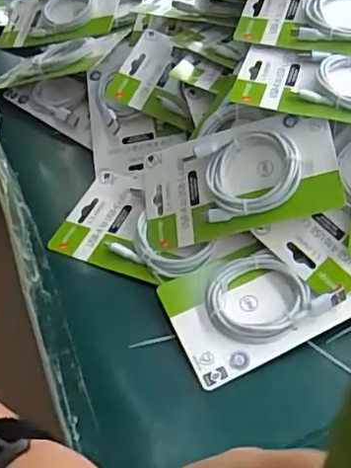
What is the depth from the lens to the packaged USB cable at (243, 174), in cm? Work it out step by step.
Edges: (145, 206), (337, 156)
Actual span parallel to the image plane ≈ 17.5 cm
Apparent span = √((337 − 145)² + (206 − 156)²) = 198 px
Focal length ≈ 570 px
Depth = focal length × actual span ÷ apparent span = 570 × 17.5 ÷ 198 = 50.4 cm
